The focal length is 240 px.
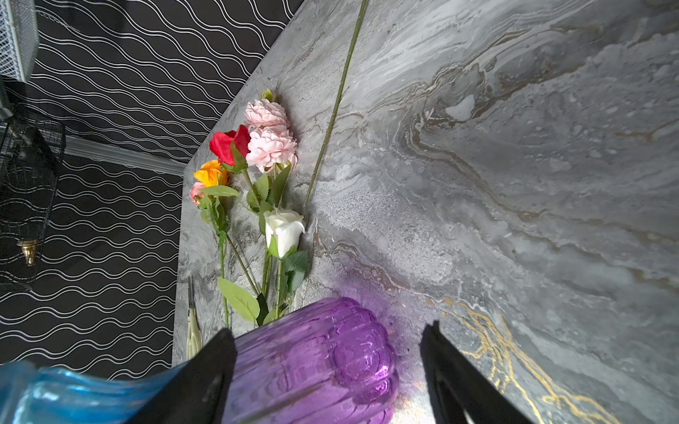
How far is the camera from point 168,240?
2.568 ft

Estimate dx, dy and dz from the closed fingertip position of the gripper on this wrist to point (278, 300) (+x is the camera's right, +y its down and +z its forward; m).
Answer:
(-0.062, 0.065, 0.214)

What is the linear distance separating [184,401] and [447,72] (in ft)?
0.833

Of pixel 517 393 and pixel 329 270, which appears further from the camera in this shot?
pixel 329 270

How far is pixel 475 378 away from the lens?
66mm

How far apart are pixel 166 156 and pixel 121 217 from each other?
225mm

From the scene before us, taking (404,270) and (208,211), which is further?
(208,211)

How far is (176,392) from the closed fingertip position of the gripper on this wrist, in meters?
0.050

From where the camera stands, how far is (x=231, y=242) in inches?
17.44

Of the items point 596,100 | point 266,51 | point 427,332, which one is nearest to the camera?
point 427,332

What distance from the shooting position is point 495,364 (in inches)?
6.15

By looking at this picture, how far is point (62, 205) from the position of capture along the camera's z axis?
0.635 m

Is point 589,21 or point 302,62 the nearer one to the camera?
point 589,21

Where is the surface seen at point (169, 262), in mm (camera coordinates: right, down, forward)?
(-506, 172, 766)

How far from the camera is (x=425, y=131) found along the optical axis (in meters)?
0.212

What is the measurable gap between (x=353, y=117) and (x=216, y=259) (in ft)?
1.358

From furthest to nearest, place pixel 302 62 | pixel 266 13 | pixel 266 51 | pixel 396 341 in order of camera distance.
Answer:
1. pixel 266 51
2. pixel 266 13
3. pixel 302 62
4. pixel 396 341

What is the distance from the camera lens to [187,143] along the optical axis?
0.757 meters

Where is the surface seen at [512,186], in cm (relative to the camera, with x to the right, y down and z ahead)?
(12.7, -1.3, 16.2)

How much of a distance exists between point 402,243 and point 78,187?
2.946ft

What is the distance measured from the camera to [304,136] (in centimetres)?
34.3

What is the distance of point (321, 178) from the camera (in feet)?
0.999

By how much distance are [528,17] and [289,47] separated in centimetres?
33.7

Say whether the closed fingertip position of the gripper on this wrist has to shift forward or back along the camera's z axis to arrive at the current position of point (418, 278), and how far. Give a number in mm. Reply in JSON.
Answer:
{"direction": "forward", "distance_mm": 105}

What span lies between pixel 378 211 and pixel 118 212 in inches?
32.68

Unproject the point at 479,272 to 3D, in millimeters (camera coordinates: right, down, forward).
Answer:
(109, 45, 170)

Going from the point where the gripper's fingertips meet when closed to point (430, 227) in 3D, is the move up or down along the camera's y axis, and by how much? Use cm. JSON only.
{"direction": "up", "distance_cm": 3.4}
